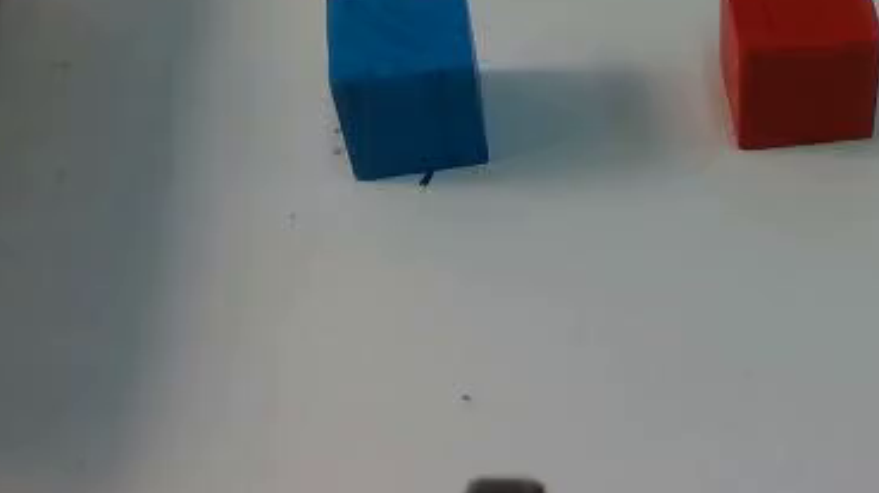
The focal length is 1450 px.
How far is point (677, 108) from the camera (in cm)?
52.6
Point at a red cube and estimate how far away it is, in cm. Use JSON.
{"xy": [803, 41], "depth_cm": 47.5}
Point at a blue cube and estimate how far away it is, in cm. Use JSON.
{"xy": [401, 34], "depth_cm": 48.8}
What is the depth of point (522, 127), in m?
0.524
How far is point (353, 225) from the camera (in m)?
0.497
